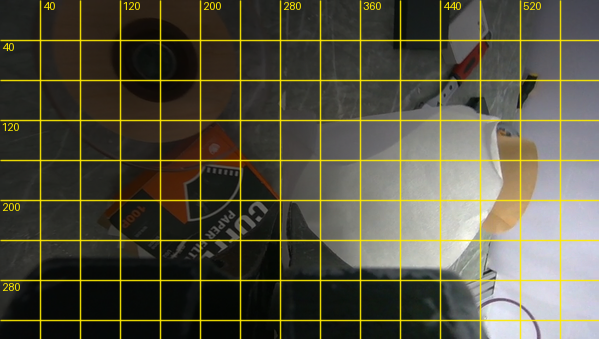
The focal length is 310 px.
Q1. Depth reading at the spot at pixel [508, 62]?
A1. 64.2 cm

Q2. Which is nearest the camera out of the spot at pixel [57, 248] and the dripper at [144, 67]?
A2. the dripper at [144, 67]

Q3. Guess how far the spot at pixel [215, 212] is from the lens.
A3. 32.4 cm

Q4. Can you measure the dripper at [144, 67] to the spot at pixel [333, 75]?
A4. 26.4 cm

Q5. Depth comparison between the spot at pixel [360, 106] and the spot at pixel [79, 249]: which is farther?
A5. the spot at pixel [360, 106]

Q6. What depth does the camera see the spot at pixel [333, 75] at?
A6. 42.8 cm

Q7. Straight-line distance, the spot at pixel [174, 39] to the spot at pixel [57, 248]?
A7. 24.7 cm

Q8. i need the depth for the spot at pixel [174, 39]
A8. 22.9 cm

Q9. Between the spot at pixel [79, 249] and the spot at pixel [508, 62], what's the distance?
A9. 81.3 cm

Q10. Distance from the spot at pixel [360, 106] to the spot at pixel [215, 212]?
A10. 27.2 cm

